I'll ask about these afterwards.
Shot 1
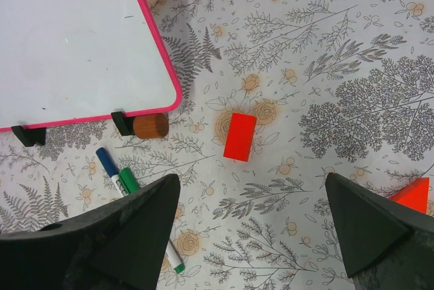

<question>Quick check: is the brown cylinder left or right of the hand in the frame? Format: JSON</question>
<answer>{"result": "left"}</answer>
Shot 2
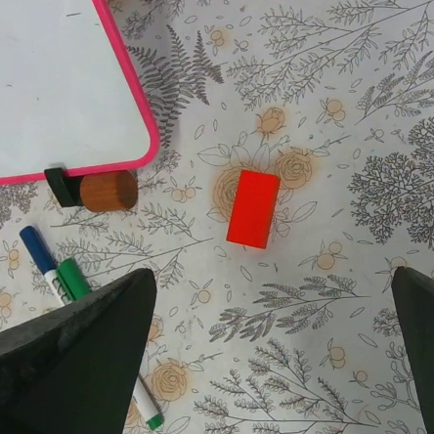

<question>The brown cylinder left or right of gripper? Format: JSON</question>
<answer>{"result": "left"}</answer>
